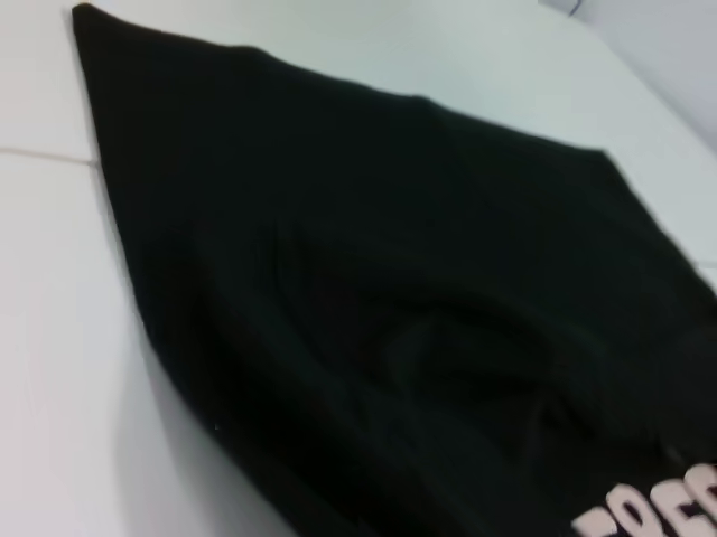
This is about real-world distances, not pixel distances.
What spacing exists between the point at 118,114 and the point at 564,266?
0.310m

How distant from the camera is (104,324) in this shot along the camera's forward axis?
0.269 meters

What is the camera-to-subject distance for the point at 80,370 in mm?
251

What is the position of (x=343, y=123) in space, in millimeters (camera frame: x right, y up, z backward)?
(-5, 102, -469)

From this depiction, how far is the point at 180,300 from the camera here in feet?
0.950

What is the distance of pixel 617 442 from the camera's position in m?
0.367

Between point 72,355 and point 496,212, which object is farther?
point 496,212

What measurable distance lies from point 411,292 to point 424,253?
43mm

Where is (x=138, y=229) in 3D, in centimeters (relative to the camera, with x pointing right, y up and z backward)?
(-9.6, 1.9, -30.9)

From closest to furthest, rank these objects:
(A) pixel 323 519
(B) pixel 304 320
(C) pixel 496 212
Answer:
(A) pixel 323 519
(B) pixel 304 320
(C) pixel 496 212

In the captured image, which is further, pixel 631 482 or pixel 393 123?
pixel 393 123

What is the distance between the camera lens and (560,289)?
18.08 inches

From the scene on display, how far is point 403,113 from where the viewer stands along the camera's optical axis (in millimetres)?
527

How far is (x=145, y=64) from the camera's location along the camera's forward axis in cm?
40.1

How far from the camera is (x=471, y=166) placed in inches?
20.46

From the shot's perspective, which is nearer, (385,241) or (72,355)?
(72,355)

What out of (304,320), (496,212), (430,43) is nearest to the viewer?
(304,320)

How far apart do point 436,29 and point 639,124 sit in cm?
31.0

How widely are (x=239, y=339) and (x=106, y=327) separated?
0.051m

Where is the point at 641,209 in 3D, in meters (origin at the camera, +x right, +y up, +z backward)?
(0.266, 0.058, -0.631)

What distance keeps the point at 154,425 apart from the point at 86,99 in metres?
0.196

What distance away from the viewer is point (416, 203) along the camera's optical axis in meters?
0.446

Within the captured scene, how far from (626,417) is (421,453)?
0.154 m
